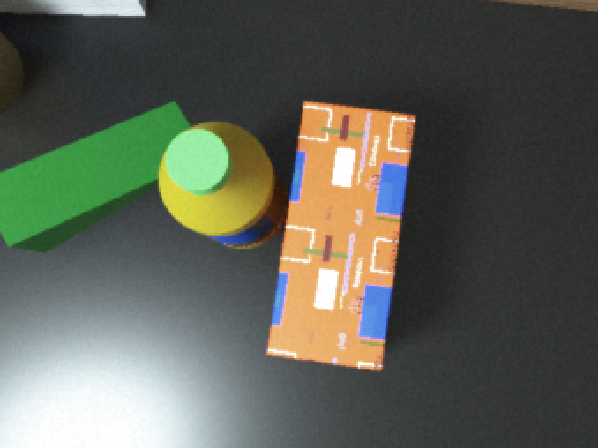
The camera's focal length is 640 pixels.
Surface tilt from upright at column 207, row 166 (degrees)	90 degrees
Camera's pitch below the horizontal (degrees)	81 degrees
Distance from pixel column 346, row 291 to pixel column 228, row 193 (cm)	8.3 cm
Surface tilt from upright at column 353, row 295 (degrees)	90 degrees
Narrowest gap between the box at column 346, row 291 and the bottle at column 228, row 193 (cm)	1.0 cm
